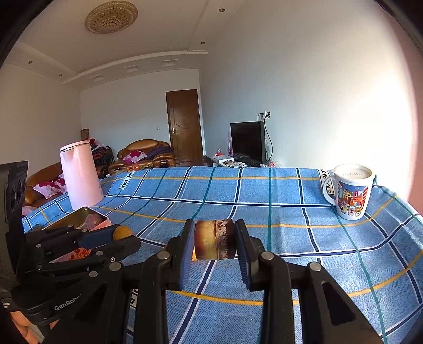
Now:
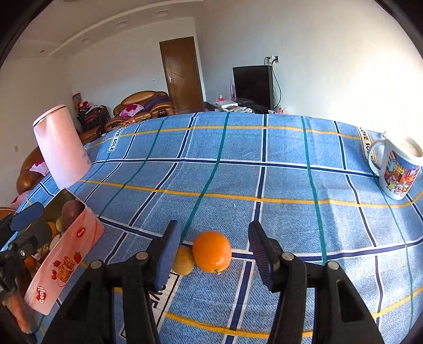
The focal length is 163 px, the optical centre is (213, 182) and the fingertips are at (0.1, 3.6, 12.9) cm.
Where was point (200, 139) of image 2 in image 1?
[192, 186]
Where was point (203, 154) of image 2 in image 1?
[193, 196]
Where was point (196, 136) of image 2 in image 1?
[189, 184]
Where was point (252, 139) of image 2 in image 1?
[229, 187]
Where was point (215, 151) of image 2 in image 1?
[202, 195]
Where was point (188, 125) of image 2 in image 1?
[184, 175]
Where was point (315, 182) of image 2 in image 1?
[273, 214]
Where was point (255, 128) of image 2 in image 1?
[232, 179]
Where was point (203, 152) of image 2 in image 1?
[193, 195]
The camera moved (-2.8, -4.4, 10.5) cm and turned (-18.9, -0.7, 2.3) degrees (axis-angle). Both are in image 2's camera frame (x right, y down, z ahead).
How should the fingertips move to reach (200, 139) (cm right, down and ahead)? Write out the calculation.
In image 1: (192, 186)
Lens distortion: small
With the camera's turn undone = (192, 186) rotated by (18.9, 0.7, -2.3) degrees = (192, 132)
Disparity in x = 192 - 200 = -8 px, too small to triangulate
Estimated depth: about 31.1 cm
Right of the camera: about -2.5 cm
Down from the camera: about -8.5 cm
Offset = (right, down, depth) - fingertips = (-2.5, -8.5, 31.1) - (0.1, 3.6, 12.9) = (-2.6, -12.1, 18.2) cm
Would closing now pinch that exact spot? no
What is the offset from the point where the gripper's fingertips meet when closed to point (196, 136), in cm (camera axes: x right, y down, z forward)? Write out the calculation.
In image 1: (189, 184)
Lens distortion: small
With the camera's turn undone = (189, 184) rotated by (18.9, 0.7, -2.3) degrees = (189, 129)
Disparity in x = 189 - 196 = -7 px, too small to triangulate
Estimated depth: about 31.5 cm
Right of the camera: about -3.5 cm
Down from the camera: about -9.1 cm
Offset = (right, down, depth) - fingertips = (-3.5, -9.1, 31.5) - (0.1, 3.6, 12.9) = (-3.6, -12.7, 18.6) cm
Would closing now pinch that exact spot? no
